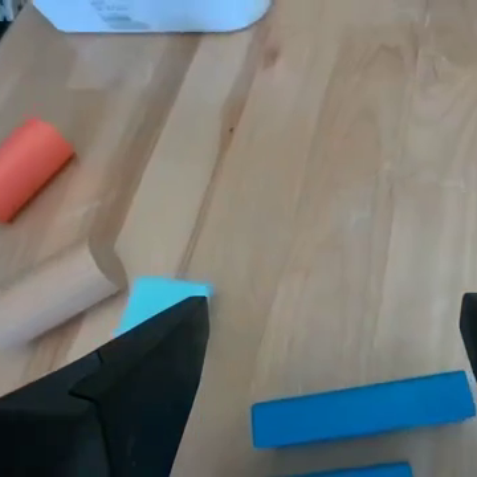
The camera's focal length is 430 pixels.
1. Do I correct left or right to get aligned with the blue bar at pixel (363, 410)?
My answer: right.
2. How far forward until the jaws are level with the blue bar at pixel (363, 410) in cm?
2.2 centimeters.
